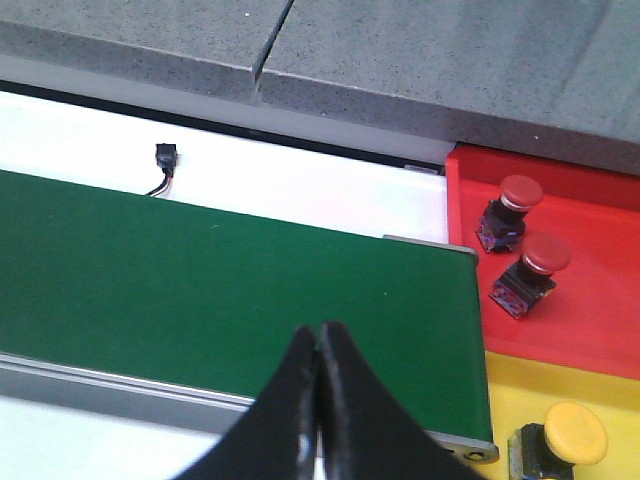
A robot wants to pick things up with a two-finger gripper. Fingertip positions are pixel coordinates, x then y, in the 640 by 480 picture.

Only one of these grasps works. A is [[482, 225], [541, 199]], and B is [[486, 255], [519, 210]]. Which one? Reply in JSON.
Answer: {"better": "A", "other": "finger_hits_object"}

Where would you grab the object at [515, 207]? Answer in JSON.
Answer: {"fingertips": [[469, 195], [552, 226]]}

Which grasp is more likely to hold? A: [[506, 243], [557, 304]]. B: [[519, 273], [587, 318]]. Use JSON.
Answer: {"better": "A", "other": "finger_hits_object"}

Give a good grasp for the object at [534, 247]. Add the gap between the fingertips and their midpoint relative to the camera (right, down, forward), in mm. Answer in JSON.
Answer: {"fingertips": [[501, 250], [566, 291]], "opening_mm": 60, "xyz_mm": [184, 36, 423]}

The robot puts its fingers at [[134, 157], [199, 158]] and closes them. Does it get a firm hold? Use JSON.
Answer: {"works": true}

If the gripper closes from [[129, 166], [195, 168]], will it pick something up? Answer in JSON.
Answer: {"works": false, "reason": "blocked"}

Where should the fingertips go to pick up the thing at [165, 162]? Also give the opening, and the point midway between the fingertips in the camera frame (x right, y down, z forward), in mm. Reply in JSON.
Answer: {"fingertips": [[137, 160], [196, 160]], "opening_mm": 60, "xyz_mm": [-160, -72, 527]}

